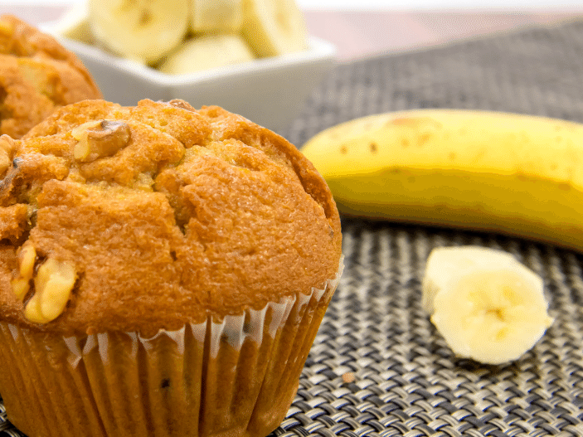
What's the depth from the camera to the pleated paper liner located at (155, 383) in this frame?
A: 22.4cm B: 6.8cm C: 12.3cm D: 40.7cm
A
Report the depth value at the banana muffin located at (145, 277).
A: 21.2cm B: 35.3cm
A
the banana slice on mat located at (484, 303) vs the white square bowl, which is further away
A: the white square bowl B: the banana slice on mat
A
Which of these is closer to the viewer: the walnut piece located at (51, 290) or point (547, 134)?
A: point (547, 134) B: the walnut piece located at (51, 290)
B
